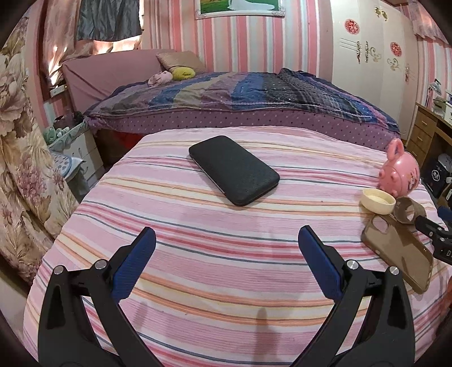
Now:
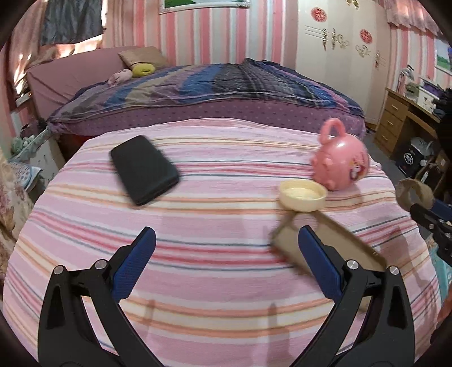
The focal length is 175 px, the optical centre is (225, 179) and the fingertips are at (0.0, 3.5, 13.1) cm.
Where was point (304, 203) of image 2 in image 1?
[382, 208]
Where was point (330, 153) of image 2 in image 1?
[395, 168]
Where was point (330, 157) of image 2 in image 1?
[395, 171]
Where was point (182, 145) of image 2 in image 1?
[267, 150]
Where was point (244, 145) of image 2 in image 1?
[321, 155]
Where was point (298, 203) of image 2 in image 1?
[378, 207]
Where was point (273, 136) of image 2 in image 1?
[342, 149]
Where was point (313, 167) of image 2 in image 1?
[379, 179]
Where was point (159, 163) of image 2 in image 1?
[255, 166]
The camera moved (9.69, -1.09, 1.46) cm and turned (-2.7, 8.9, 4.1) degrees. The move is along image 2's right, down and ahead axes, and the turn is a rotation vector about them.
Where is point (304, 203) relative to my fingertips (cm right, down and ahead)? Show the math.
In image 1: (382, 208)
Lens distortion: too large to triangulate
Estimated depth ≈ 17.4 cm
Right of the camera ≈ 8.4 cm
Down from the camera ≈ 2.6 cm
From the fingertips = (right, down, depth) − fingertips = (8.4, 2.6, 17.4) − (0.0, 3.5, 13.1) = (8.4, -0.9, 4.3) cm
Between the fingers? no
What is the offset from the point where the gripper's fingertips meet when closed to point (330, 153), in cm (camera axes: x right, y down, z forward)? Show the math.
In image 1: (395, 168)
Lens distortion: too large to triangulate
Estimated depth ≈ 20.0 cm
Right of the camera ≈ 13.8 cm
Down from the camera ≈ -3.4 cm
From the fingertips = (right, down, depth) − fingertips = (13.8, -3.4, 20.0) − (0.0, 3.5, 13.1) = (13.8, -6.9, 6.9) cm
Between the fingers? no
